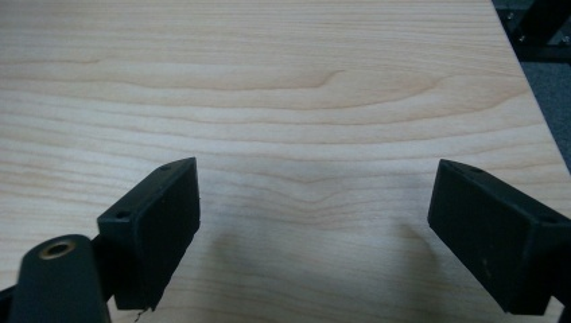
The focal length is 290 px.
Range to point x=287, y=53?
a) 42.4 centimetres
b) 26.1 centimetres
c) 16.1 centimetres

c

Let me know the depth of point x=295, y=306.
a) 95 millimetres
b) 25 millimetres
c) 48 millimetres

a

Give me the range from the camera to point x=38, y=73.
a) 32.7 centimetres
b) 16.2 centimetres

b

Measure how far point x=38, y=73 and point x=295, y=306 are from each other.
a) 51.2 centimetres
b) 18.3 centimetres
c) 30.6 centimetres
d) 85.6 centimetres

b

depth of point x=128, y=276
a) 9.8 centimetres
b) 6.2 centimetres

b

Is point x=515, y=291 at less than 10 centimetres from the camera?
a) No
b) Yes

b

